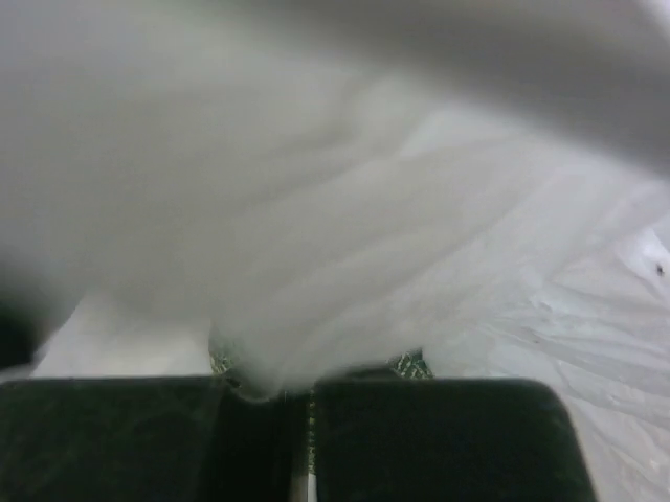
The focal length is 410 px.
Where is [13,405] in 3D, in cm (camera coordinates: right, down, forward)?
(-2.6, 1.2, 3.3)

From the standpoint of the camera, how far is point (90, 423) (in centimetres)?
3.2

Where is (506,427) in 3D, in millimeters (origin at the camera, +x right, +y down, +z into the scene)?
(13, 13, 31)

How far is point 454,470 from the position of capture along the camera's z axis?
29 mm

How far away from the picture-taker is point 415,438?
0.031 meters

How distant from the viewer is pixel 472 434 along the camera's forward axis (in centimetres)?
3.0

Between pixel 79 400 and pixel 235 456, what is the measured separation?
0.017m

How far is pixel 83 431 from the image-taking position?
31 mm

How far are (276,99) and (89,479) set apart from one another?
19.5 cm

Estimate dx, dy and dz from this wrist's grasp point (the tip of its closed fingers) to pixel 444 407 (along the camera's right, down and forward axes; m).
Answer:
(0.014, -0.007, -0.117)

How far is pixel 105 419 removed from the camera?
3.2 centimetres

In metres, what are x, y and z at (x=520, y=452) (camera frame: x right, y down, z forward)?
(0.013, 0.015, 0.030)

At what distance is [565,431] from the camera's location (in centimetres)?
3.2

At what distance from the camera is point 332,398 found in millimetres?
33

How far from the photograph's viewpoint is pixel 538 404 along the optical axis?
3.3cm

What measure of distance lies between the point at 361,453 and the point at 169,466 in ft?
0.047

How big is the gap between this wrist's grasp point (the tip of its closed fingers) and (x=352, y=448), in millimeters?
119

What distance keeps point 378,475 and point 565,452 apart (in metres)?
0.014

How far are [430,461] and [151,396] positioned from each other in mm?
23
